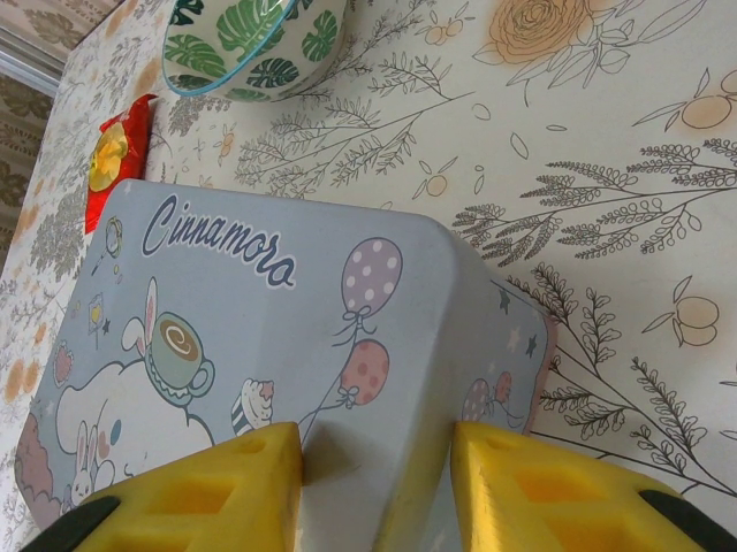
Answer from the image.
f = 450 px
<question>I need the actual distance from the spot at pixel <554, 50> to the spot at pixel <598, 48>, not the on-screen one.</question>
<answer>Approximately 1.6 centimeters</answer>
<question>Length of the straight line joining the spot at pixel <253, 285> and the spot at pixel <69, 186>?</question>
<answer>Approximately 45.7 centimeters</answer>
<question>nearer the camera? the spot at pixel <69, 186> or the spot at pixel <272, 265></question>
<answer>The spot at pixel <272, 265></answer>
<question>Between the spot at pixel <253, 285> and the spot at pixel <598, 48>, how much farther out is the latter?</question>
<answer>Approximately 4.2 centimeters</answer>
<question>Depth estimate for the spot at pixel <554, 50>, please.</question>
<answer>Approximately 16.7 centimeters</answer>
